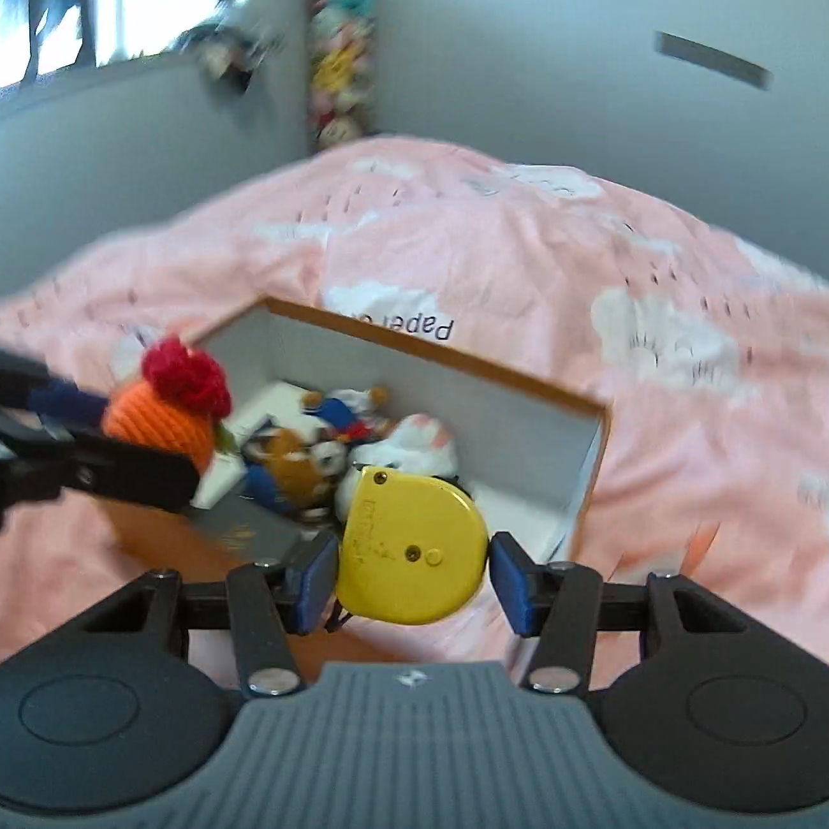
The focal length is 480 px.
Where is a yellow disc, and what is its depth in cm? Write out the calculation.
Location: (414, 542)
Opposite edges: (343, 536), (485, 565)
Apparent span = √((485 − 343)² + (565 − 536)²) = 145 px
Physical span ≈ 3.8 cm
Distance = focal length × physical span ÷ apparent span = 480 × 3.8 ÷ 145 = 12.6 cm
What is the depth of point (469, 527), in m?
0.122
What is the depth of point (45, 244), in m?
1.076
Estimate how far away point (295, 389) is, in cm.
43.4
